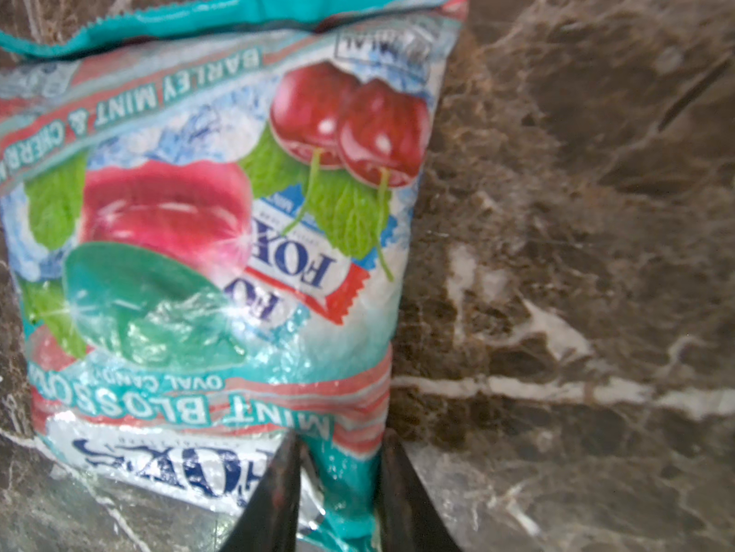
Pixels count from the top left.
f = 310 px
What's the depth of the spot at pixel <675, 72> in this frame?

3.1 in.

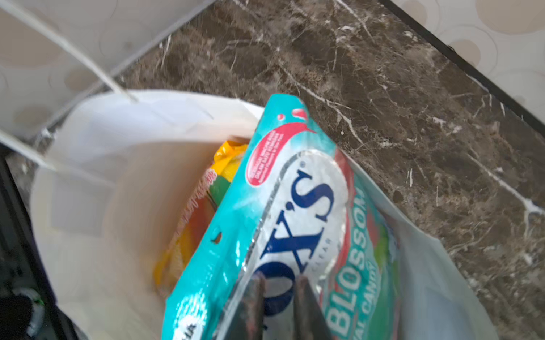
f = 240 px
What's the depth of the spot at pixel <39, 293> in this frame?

14.9 in.

